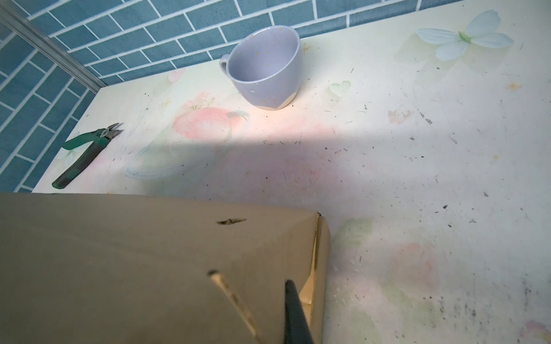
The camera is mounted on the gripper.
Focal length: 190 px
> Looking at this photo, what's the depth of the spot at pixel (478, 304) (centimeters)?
17.2 centimeters.
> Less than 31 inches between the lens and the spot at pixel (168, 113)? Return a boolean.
True
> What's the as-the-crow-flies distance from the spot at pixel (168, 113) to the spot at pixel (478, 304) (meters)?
0.570 meters.
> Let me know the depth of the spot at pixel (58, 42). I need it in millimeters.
551 millimeters.
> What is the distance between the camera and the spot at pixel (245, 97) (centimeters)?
31.1 centimeters.
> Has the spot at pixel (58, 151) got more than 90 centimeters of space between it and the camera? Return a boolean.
False
